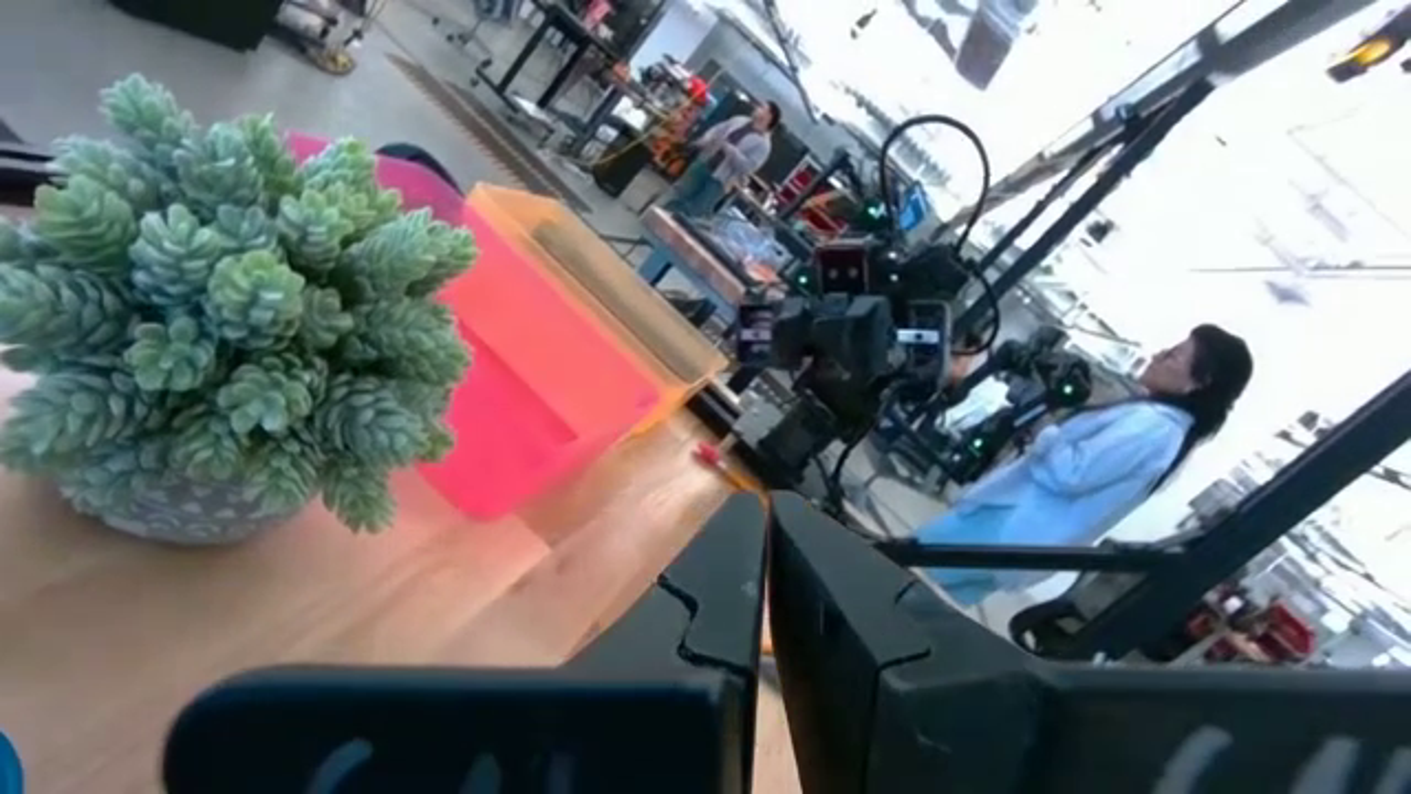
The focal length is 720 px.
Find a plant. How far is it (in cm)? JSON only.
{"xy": [228, 327], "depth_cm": 18.1}
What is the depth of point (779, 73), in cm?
467.2
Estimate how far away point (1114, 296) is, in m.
4.214
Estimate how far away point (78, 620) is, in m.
0.213
